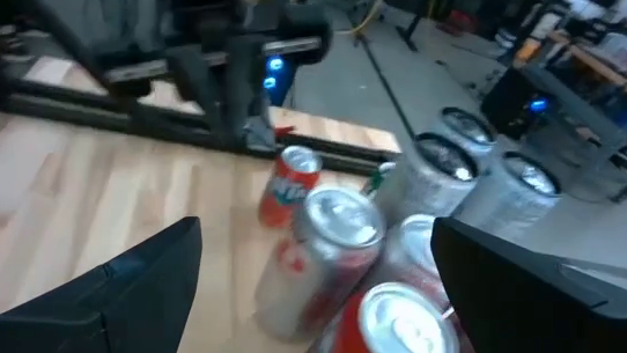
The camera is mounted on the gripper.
Is a rightward move in the image the correct choice for getting from the red can located at column 297, row 166 to the tall silver can located at column 426, row 186?
=> yes
To stop the red can located at column 297, row 166 from being pushed sideways into the tall silver can located at column 426, row 186, which side of the red can located at column 297, row 166 should a stopper go on, right or left, as the camera sees it?
=> right
